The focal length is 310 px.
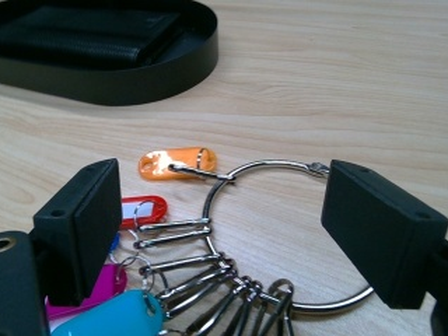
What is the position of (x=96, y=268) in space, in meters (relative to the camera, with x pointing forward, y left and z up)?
(0.076, 0.033, -0.026)

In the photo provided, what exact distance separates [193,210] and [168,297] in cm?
5.0

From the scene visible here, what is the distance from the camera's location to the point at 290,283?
0.422 ft

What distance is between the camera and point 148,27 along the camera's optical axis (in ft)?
0.926

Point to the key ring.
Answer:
[272, 232]

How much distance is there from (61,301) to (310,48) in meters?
0.290

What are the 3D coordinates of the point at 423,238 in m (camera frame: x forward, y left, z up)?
(0.070, -0.043, -0.015)

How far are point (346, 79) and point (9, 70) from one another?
28.2 centimetres

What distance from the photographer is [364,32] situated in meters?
0.311

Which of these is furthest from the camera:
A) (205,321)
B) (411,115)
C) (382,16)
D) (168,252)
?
(382,16)

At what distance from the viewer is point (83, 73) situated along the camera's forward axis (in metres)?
0.216

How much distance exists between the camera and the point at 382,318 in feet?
0.416

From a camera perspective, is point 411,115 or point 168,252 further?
point 411,115

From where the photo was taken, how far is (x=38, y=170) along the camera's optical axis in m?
0.186

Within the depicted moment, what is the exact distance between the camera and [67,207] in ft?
0.220

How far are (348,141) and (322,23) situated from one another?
190 millimetres

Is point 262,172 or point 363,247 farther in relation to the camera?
point 262,172

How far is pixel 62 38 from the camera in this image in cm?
27.4
